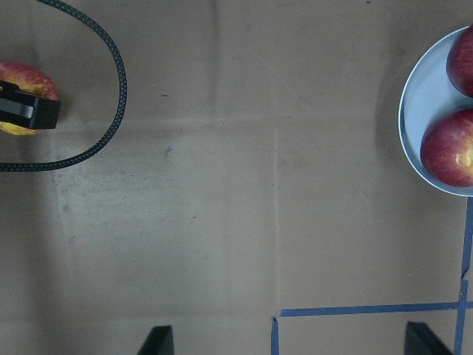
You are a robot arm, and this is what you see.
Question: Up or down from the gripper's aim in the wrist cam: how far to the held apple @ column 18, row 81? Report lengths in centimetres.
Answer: Target offset 14.7 centimetres up.

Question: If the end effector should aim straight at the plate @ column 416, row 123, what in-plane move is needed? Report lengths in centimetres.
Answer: 16.2 centimetres to the right and 11.3 centimetres up should do it.

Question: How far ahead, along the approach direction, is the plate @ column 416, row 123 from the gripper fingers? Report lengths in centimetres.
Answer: 27.7 centimetres from the fingertips.

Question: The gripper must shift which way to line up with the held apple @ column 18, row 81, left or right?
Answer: Left, as far as I can tell.

